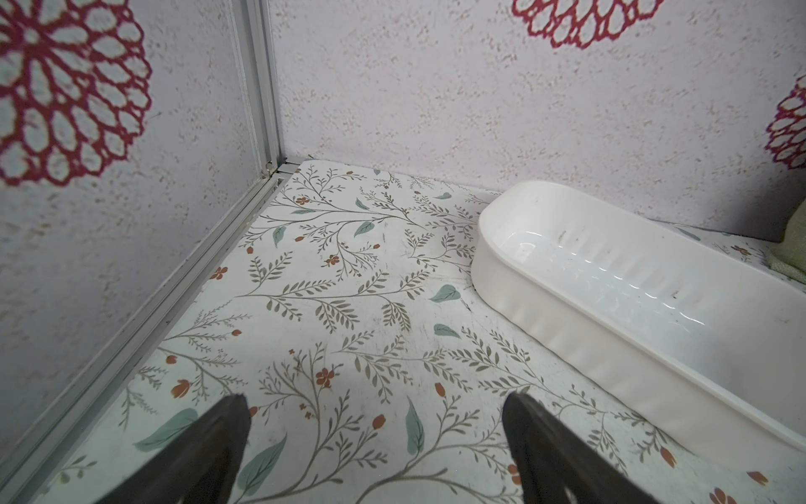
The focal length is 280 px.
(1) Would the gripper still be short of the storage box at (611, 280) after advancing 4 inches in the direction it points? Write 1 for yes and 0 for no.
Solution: 1
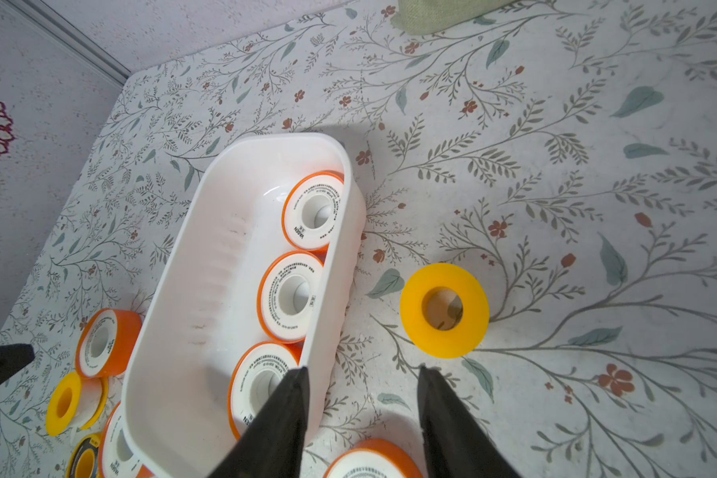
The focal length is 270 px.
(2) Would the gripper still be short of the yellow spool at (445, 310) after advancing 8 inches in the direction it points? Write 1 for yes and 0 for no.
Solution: 0
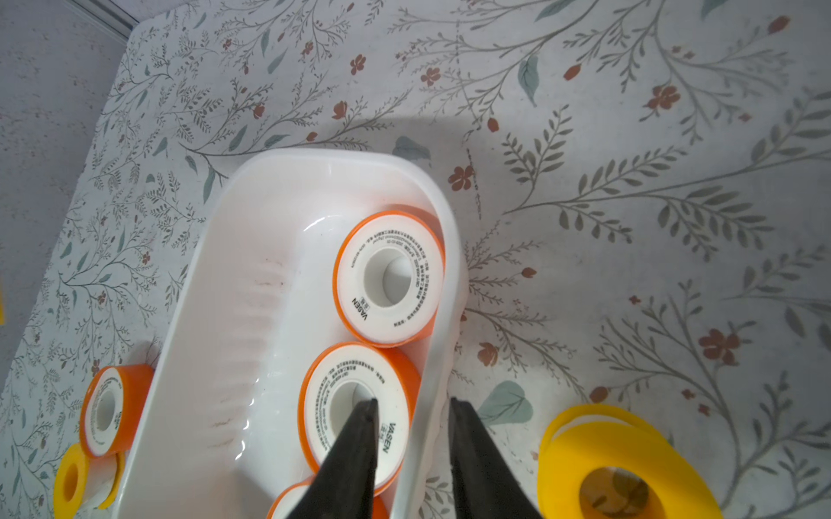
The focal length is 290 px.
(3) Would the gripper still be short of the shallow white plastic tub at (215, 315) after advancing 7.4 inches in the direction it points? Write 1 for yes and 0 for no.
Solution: 0
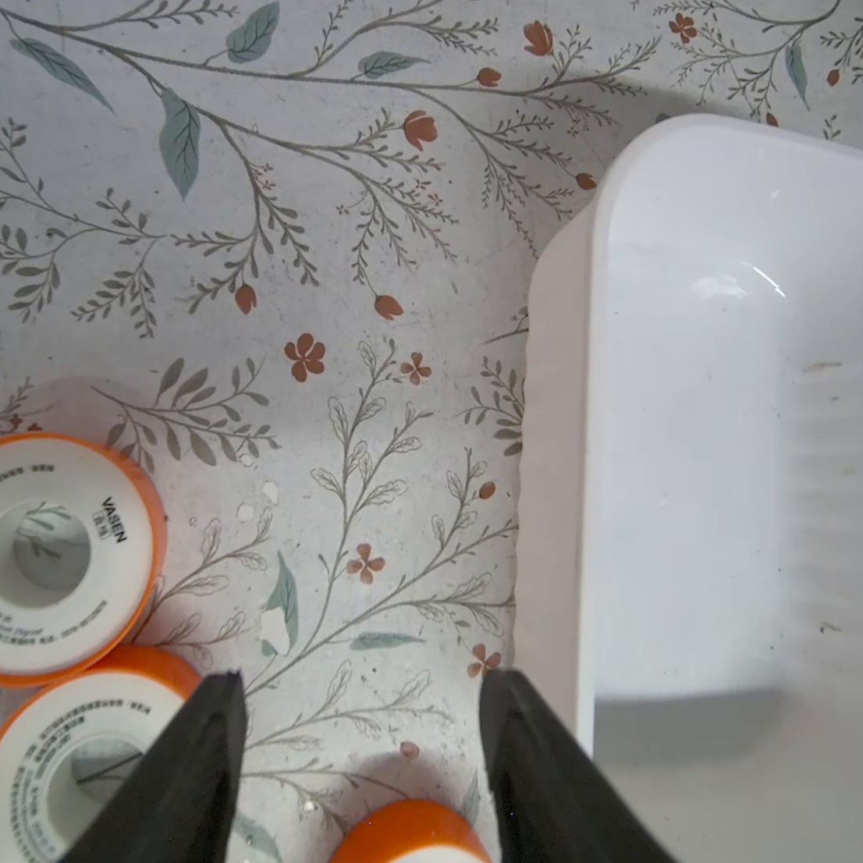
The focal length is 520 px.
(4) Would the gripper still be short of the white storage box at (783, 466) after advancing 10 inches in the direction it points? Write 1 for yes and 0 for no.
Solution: 0
